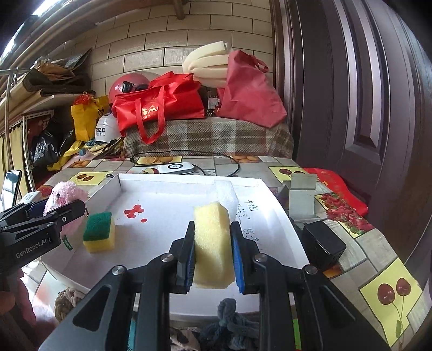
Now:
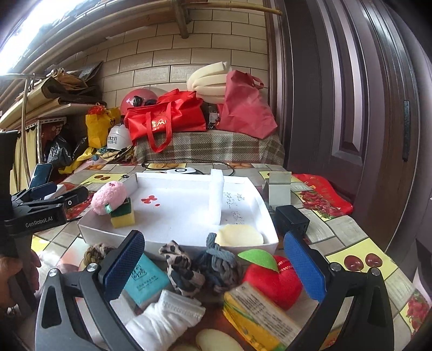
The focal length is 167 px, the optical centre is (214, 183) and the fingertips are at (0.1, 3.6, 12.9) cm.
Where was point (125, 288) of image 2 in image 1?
out of view
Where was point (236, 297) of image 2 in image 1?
out of view
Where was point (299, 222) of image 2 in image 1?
[335, 251]
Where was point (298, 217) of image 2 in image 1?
[332, 241]
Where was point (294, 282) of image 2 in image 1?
out of view
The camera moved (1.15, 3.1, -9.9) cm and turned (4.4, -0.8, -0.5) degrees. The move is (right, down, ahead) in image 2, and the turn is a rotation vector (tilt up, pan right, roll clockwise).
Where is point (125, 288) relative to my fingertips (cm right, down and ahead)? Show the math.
Match in image 1: out of view, so can't triangulate
Estimated depth: about 13.2 cm
Right of the camera: about -9.3 cm
Down from the camera: about 11.0 cm
From the fingertips = (right, down, depth) - fingertips = (-9.3, 11.0, 13.2) - (0.1, 3.6, 12.9) = (-9.4, 7.4, 0.3) cm
Between the fingers? no
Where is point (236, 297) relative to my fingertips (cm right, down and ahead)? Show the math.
Match in image 1: out of view, so can't triangulate
Estimated depth: about 11.2 cm
Right of the camera: about 1.8 cm
Down from the camera: about 9.2 cm
From the fingertips = (right, down, depth) - fingertips = (1.8, 9.2, 11.2) - (0.1, 3.6, 12.9) = (1.7, 5.6, -1.7) cm
Between the fingers? no
